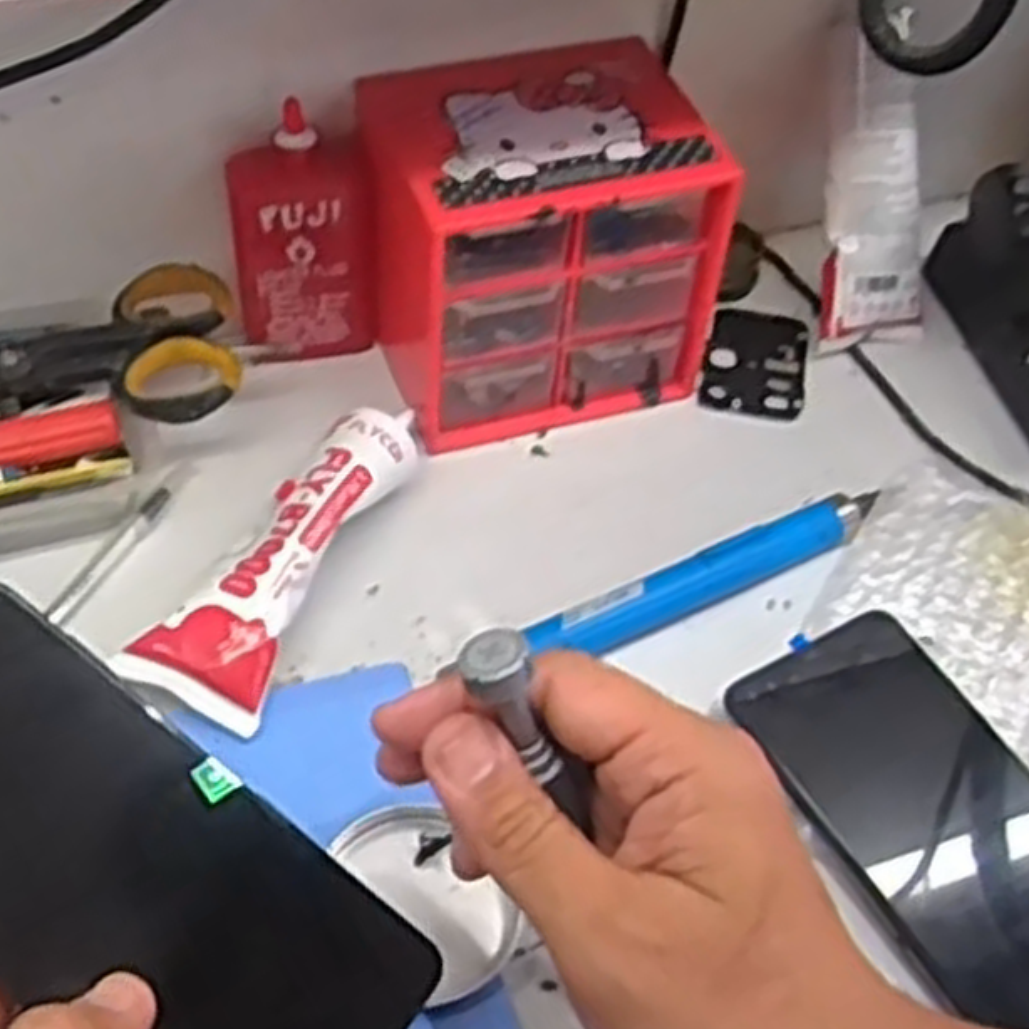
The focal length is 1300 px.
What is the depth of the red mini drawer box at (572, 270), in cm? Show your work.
Edge pixels: (547, 49), (547, 431)
Real span: about 16.1 cm
Span in pixels = 431 - 49 = 382 px
Distance from the camera = focal length * real span / span in pixels = 1300 * 16.1 / 382 = 54.8 cm
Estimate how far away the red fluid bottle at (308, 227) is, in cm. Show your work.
Edge pixels: (287, 97), (315, 357)
Real span: about 10.8 cm
Span in pixels = sqrt((315 - 287)^2 + (357 - 97)^2) = 262 px
Distance from the camera = focal length * real span / span in pixels = 1300 * 10.8 / 262 = 53.6 cm
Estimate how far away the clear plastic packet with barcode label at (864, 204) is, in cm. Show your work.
Edge pixels: (850, 20), (850, 344)
Real span: about 14.0 cm
Span in pixels = 344 - 20 = 324 px
Distance from the camera = focal length * real span / span in pixels = 1300 * 14.0 / 324 = 56.2 cm
